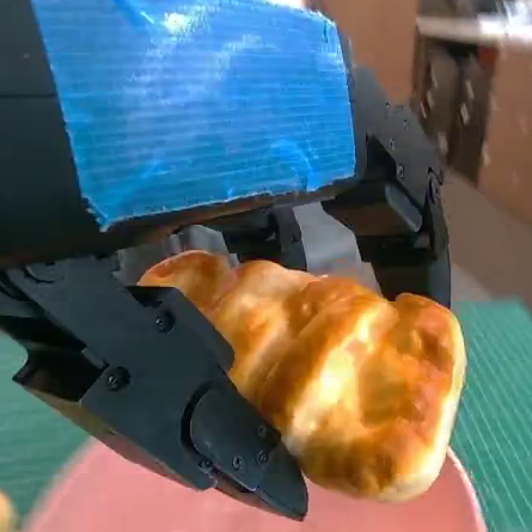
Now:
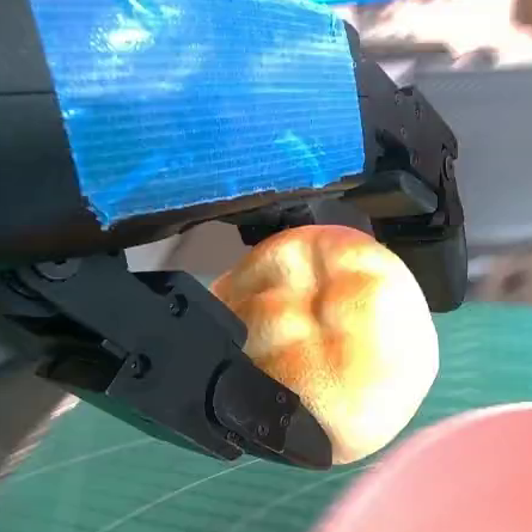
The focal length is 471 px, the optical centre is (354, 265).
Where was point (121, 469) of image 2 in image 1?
out of view
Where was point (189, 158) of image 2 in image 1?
on the gripper
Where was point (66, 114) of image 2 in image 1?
on the gripper
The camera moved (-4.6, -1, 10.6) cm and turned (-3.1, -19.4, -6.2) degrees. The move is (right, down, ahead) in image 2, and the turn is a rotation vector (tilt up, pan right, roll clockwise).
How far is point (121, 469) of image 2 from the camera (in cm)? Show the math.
Same point in image 1: out of view, so can't triangulate
Depth by eye ~ 27.9 cm
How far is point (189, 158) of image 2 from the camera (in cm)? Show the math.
Same point in image 1: it moves with the camera, so can't triangulate
Depth by eye ~ 6.4 cm
